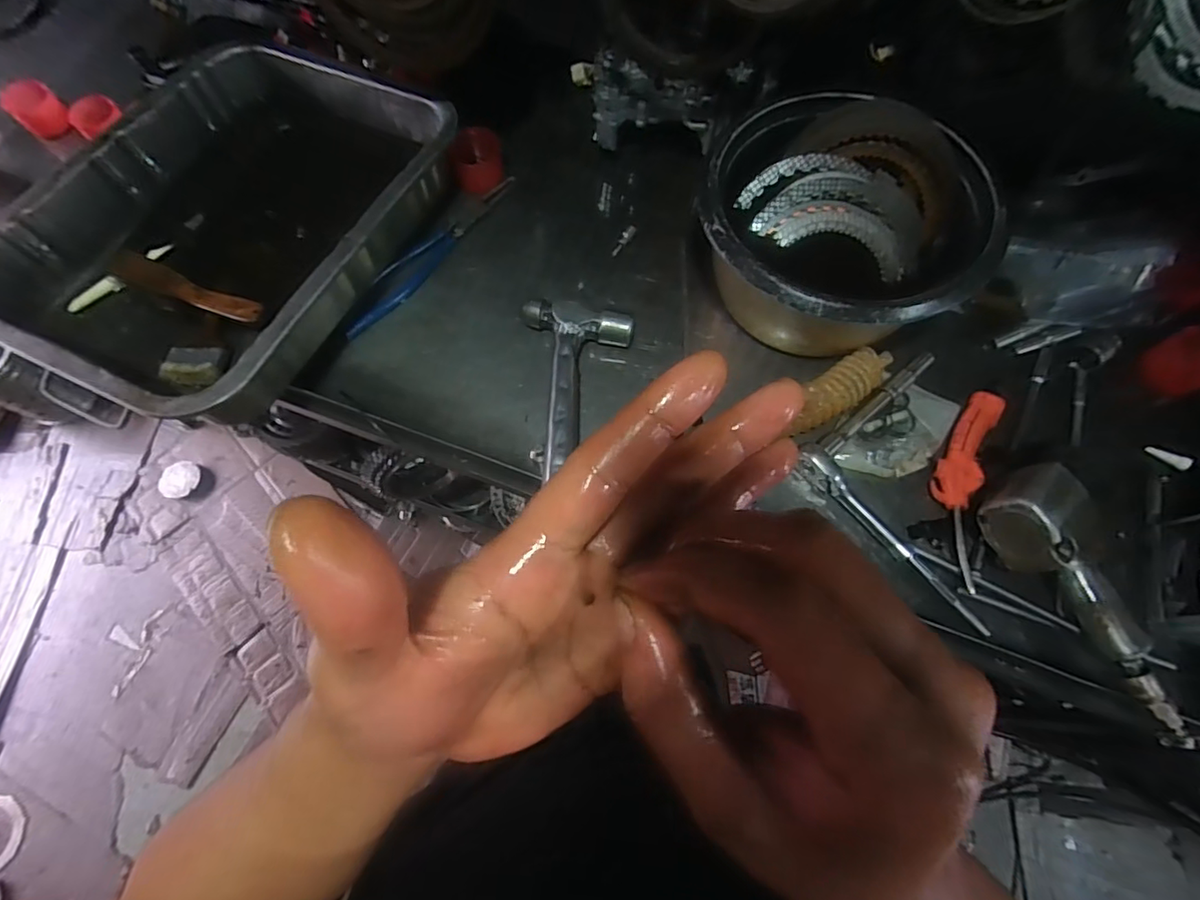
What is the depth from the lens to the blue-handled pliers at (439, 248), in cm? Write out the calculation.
Edge pixels: (345, 338), (509, 176)
True size parallel to the image plane ~ 29.4 cm
Size in the image = sqrt((509 - 345)**2 + (338 - 176)**2) = 231 px
Focal length ~ 540 px
Depth = focal length * true size / size in the image = 540 * 29.4 / 231 = 68.7 cm
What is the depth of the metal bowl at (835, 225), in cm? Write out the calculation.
Edge pixels: (698, 219), (1007, 219)
True size parallel to the image plane ~ 35.1 cm
Size in the image = 1007 - 698 = 309 px
Depth = focal length * true size / size in the image = 540 * 35.1 / 309 = 61.3 cm
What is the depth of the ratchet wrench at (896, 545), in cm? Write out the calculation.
Edge pixels: (799, 464), (991, 634)
True size parallel to the image plane ~ 26.0 cm
Size in the image = sqrt((991 - 799)**2 + (634 - 464)**2) = 256 px
Depth = focal length * true size / size in the image = 540 * 26.0 / 256 = 54.8 cm
